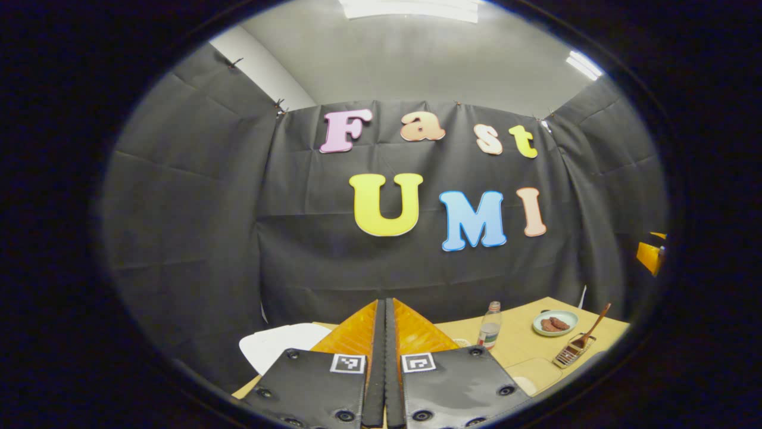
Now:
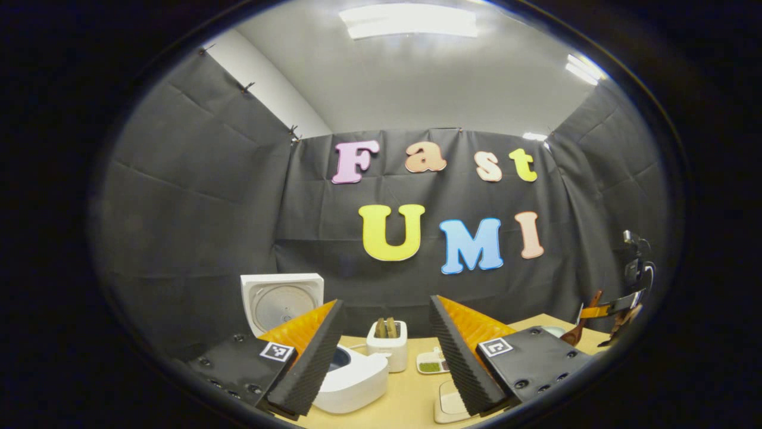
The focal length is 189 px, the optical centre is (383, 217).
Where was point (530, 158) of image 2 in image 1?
[530, 135]
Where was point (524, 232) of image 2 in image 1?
[526, 209]
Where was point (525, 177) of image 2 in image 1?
[525, 153]
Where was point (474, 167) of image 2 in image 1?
[474, 139]
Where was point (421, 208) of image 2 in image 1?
[419, 178]
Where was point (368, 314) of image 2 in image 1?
[360, 299]
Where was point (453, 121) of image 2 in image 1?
[449, 97]
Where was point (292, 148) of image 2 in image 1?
[277, 120]
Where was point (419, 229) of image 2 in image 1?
[417, 200]
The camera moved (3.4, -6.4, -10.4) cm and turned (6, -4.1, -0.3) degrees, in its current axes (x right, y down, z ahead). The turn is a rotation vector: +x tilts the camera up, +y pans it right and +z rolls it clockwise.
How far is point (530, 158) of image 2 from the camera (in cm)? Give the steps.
Same point in image 1: (530, 135)
Lens distortion: too large to triangulate
Depth ~ 97.2 cm
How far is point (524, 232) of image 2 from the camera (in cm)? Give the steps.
Same point in image 1: (526, 209)
Lens distortion: too large to triangulate
Depth ~ 88.0 cm
